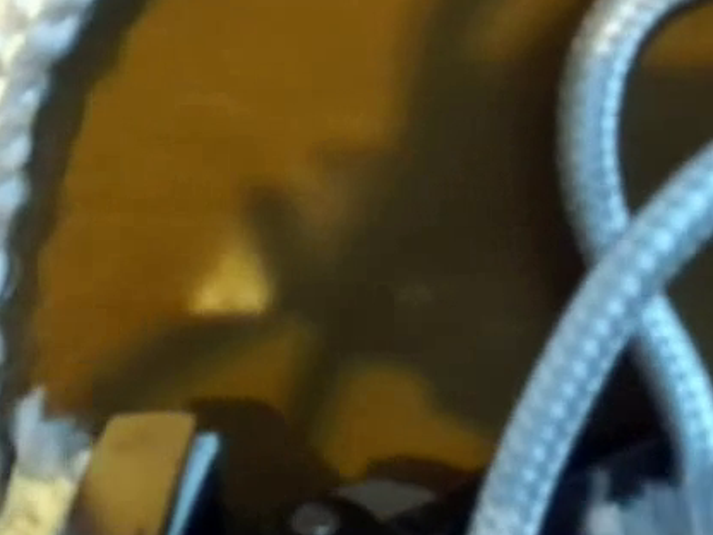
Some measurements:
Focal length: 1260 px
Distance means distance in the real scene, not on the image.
pixel (26, 153) ↔ pixel (173, 270) distance:
2 cm
viewer distance to pixel (585, 23):
13 cm
camera depth of pixel (26, 153):
14 cm
range to pixel (173, 270):
14 cm
range to pixel (611, 528):
13 cm
pixel (26, 422) observed depth:
15 cm
camera range to pixel (530, 57):
13 cm
